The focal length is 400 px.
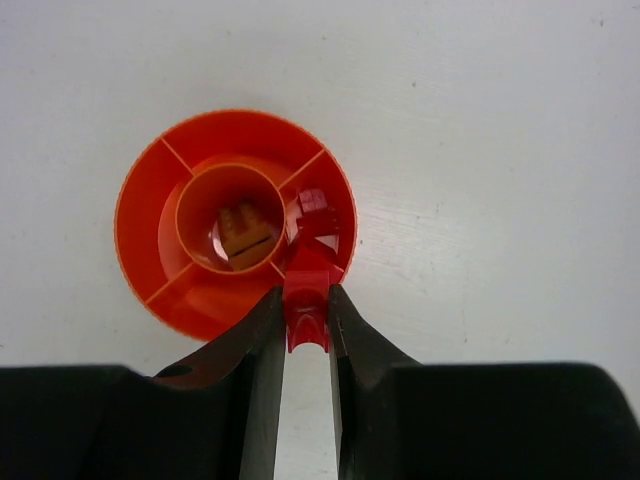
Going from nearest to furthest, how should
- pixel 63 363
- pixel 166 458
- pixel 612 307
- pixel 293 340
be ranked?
1. pixel 166 458
2. pixel 293 340
3. pixel 63 363
4. pixel 612 307

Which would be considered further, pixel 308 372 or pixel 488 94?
pixel 488 94

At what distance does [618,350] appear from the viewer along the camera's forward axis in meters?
0.35

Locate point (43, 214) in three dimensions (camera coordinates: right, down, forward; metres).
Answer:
(-0.233, -0.024, 0.327)

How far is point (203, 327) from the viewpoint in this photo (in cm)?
25.9

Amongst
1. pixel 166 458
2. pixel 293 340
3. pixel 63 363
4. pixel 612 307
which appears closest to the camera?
pixel 166 458

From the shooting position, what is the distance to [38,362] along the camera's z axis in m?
0.32

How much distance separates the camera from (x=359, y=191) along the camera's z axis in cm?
34.6

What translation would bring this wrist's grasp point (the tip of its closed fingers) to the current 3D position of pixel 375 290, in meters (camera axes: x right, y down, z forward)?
(0.051, 0.022, 0.190)

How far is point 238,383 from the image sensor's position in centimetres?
6.3

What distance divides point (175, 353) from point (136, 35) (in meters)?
0.28

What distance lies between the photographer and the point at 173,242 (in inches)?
11.12

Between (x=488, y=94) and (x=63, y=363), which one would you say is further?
(x=488, y=94)

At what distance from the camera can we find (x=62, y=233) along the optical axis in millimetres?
326

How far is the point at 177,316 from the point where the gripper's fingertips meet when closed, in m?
0.14

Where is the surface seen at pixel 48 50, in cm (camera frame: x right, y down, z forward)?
(-23.8, -16.7, 33.9)

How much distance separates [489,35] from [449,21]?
40 mm

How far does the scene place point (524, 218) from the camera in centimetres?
35.3

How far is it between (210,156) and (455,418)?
0.921 feet

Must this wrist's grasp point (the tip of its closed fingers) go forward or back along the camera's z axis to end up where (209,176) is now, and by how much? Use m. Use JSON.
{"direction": "forward", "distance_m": 0.076}

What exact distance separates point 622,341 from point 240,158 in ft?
1.21

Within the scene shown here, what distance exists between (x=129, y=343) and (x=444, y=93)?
1.146 ft

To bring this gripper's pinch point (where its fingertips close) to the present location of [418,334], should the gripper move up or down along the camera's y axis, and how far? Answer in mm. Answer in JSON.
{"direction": "down", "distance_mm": 59}

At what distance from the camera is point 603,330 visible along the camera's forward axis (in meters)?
0.35

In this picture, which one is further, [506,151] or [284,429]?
[506,151]

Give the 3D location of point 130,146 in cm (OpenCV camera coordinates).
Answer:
(-16.4, -8.3, 33.6)

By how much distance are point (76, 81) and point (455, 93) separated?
33.6cm
